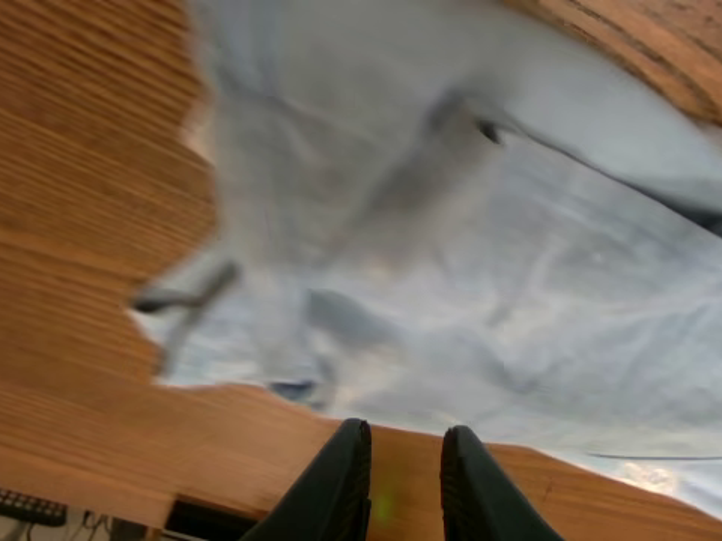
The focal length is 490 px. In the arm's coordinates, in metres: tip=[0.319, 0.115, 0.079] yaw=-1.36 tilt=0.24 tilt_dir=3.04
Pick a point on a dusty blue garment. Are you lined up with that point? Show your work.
Dusty blue garment: at (519, 260)
Going straight down, the gripper lands at: (428, 202)
Error right in the picture ≈ 0.034 m
Error up in the picture ≈ -0.023 m
Picture right, in the arm's axes = (cos(yaw), sin(yaw)) = (cos(-1.36), sin(-1.36)) = (0.209, -0.978)
Picture up, in the arm's axes = (-sin(yaw), cos(yaw)) = (0.978, 0.209)
Move = error right * picture right + error up * picture up = 0.034 * (0.209, -0.978) + (-0.023) * (0.978, 0.209) = (-0.015, -0.038) m
New position = tip + move = (0.319, 0.115) + (-0.015, -0.038) = (0.304, 0.077) m
Distance to move = sqrt((-0.015)^2 + (-0.038)^2) = 0.041 m
Lined up (within 0.02 m)? 0.041 >= 0.02, so no
